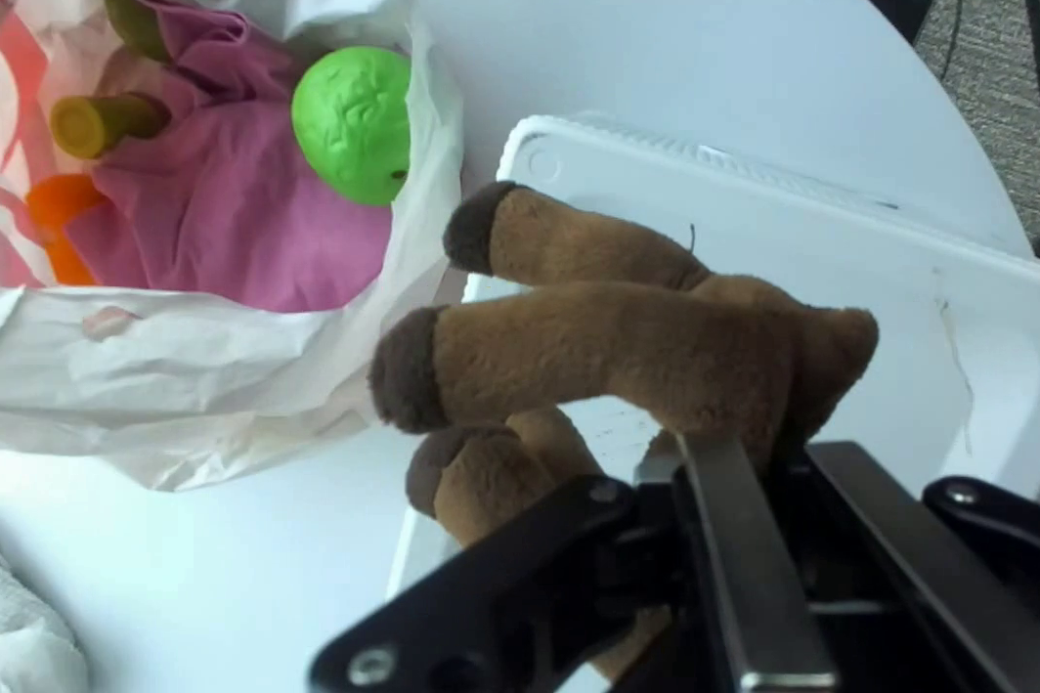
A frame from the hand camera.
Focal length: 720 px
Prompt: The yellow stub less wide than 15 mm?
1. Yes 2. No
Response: 2

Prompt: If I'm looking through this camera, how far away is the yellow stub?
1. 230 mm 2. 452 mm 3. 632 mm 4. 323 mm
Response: 2

